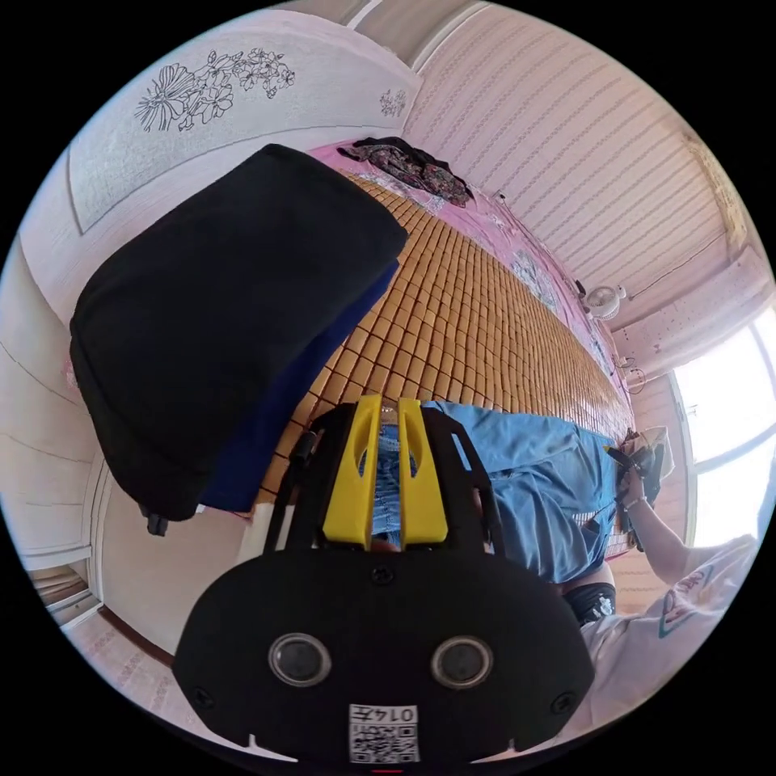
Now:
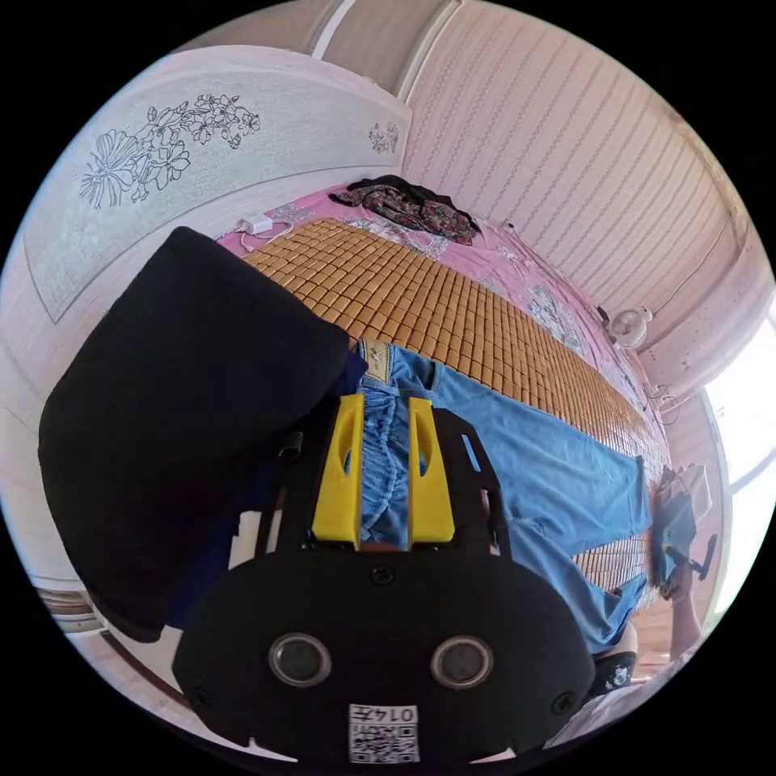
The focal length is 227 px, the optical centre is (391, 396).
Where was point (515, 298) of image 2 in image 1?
[500, 256]
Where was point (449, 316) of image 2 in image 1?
[445, 258]
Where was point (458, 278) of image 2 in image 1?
[453, 232]
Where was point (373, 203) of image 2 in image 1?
[379, 160]
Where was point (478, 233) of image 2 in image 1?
[471, 198]
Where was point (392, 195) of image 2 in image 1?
[396, 155]
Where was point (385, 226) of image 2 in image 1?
[390, 181]
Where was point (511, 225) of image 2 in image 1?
[502, 196]
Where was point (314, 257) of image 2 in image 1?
hidden
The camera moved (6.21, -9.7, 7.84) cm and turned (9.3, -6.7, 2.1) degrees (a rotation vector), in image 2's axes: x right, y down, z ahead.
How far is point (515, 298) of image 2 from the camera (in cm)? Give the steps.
Match in image 1: (500, 256)
Lens distortion: too large to triangulate
Estimated depth: about 62.5 cm
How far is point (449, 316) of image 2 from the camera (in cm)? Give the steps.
Match in image 1: (445, 258)
Lens distortion: too large to triangulate
Estimated depth: about 44.0 cm
